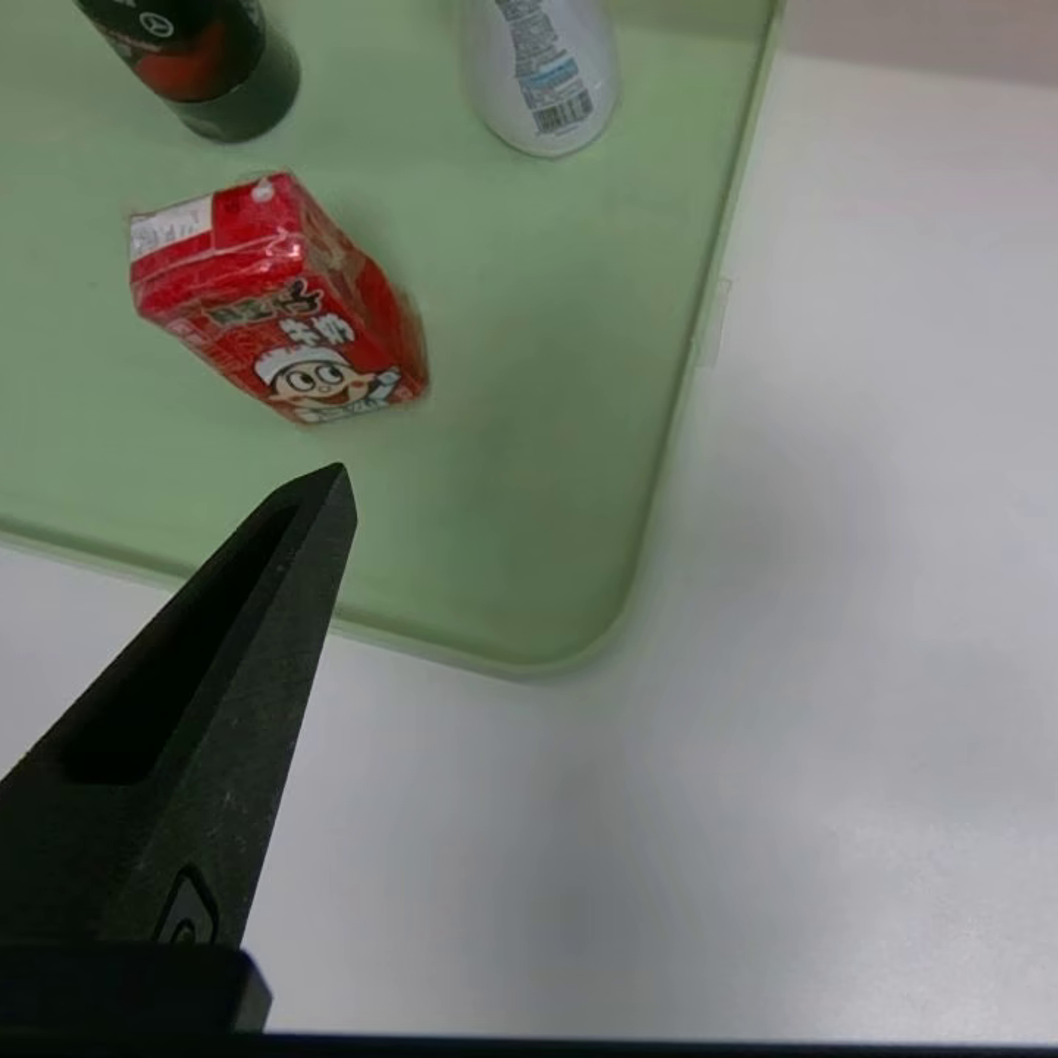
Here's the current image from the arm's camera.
Query: how wide would u say the red carton is
Report lengths in meters.
Result: The red carton: about 0.052 meters.
